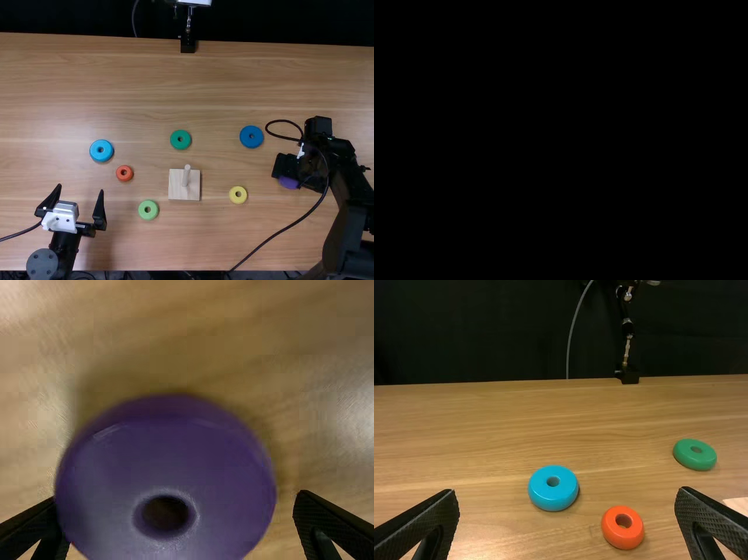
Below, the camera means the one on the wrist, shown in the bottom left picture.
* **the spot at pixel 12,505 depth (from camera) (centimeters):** 9.9
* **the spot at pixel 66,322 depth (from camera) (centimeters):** 7.1
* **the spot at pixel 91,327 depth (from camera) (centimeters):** 7.2
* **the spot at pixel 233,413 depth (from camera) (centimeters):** 8.4
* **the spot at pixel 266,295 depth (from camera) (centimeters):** 6.9
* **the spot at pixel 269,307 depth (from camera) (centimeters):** 7.1
